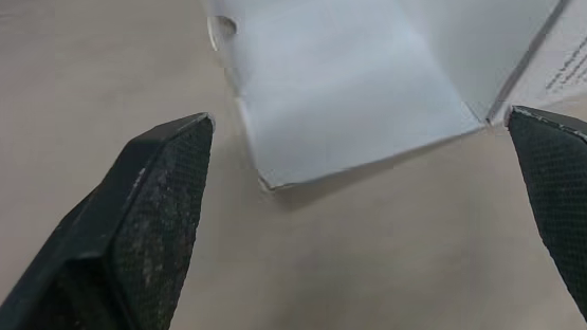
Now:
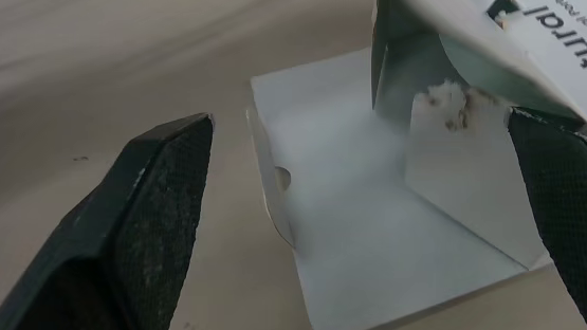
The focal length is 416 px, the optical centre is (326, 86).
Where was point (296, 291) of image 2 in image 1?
[243, 139]
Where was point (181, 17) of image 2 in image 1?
out of view
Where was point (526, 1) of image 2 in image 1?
out of view
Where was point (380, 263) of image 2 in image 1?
[333, 113]
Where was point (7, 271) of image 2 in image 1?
out of view
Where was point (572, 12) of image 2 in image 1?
out of view
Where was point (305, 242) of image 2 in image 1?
[253, 94]
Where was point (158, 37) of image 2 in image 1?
out of view
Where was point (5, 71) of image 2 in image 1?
out of view
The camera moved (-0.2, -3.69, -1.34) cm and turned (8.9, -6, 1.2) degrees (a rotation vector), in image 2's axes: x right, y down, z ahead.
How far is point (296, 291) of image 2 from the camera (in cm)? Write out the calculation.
Same point in image 1: (243, 139)
Lens distortion: small
Corrected for the turn = (243, 139) rotated by (-8.9, 6, -1.2) degrees = (287, 207)
Parallax in y = 207 - 291 = -84 px
Pixels from centre = 207 - 86 = 121 px
Depth = (focal length * move down - pixels from centre * move ahead) / parallax = (416 * (-3.69) - 121 * (-1.34)) / (-84) = (-1535.04 - (-162.14)) / (-84) = -1372.9 / (-84) = 16.3 cm
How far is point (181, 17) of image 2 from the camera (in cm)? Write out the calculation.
Same point in image 1: out of view, so can't triangulate
Depth ~ 29.3 cm
